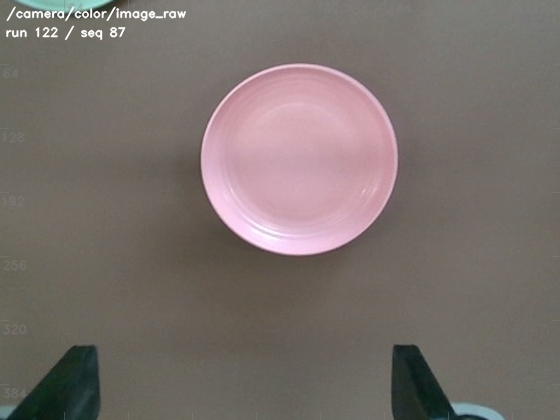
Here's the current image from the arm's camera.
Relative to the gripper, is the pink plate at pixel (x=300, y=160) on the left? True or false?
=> False.
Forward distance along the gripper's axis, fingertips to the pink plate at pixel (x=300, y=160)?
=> 36.6 cm.
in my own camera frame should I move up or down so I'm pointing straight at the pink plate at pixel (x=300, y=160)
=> Up.
